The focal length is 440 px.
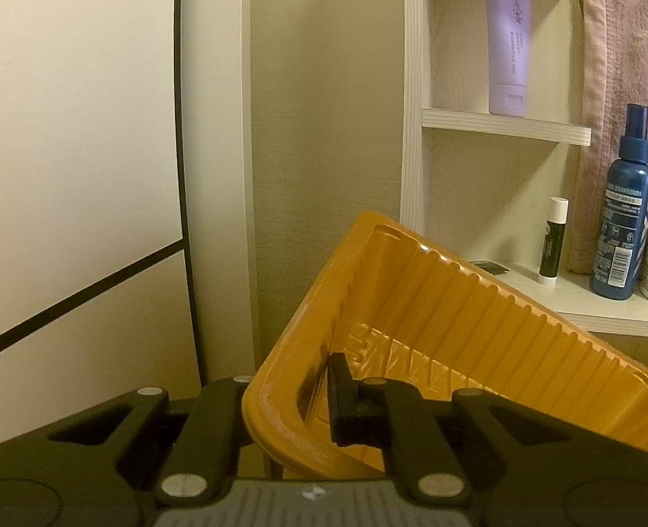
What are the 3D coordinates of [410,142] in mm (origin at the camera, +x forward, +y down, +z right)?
(272, -78, 56)

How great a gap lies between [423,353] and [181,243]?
0.239 metres

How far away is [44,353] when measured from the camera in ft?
0.791

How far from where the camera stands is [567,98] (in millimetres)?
308

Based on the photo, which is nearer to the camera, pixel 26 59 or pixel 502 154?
pixel 26 59

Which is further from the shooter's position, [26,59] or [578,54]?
[578,54]

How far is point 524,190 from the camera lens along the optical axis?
34.5 cm

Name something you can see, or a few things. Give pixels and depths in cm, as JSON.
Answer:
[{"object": "purple tube", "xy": [508, 40], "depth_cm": 25.8}]

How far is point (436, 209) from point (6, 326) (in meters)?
0.341

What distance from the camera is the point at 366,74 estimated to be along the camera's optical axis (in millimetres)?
347

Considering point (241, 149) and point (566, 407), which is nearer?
point (566, 407)

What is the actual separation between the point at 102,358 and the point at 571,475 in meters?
0.319

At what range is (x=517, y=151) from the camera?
336 millimetres

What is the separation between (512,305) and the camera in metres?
0.250

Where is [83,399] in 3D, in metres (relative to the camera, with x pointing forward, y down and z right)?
(0.277, 0.101, -0.177)

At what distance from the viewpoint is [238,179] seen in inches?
14.66

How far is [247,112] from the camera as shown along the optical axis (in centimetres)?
35.8

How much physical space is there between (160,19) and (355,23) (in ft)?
0.542
